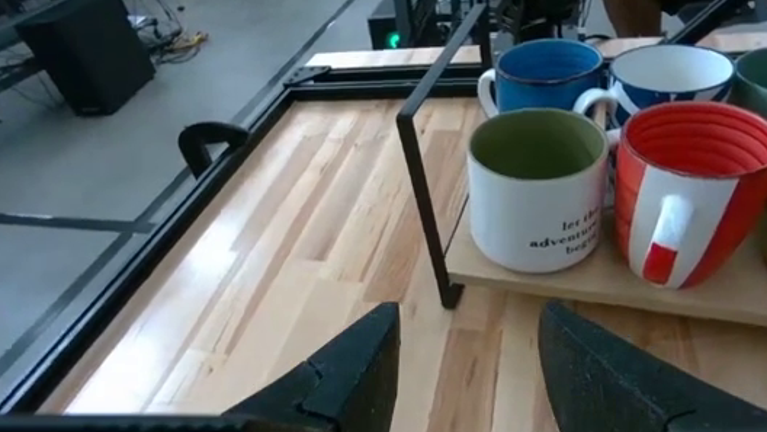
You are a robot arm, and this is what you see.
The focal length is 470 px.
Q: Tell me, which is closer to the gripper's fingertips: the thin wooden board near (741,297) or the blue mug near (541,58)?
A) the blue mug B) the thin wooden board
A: B) the thin wooden board
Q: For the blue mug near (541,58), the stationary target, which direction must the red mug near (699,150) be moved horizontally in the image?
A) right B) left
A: B) left
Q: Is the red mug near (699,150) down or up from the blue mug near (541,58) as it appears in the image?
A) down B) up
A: A) down
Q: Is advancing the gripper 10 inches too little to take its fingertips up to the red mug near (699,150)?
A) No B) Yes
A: A) No
